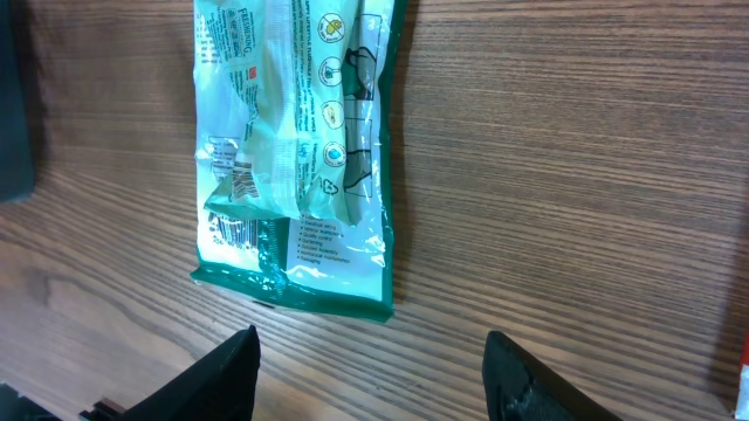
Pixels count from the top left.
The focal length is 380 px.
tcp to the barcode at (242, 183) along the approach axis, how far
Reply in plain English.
10.3 centimeters or so.

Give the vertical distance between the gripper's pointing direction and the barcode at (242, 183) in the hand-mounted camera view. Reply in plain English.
Roughly 0.6 centimeters up.

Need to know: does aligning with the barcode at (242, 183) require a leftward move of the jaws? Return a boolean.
true

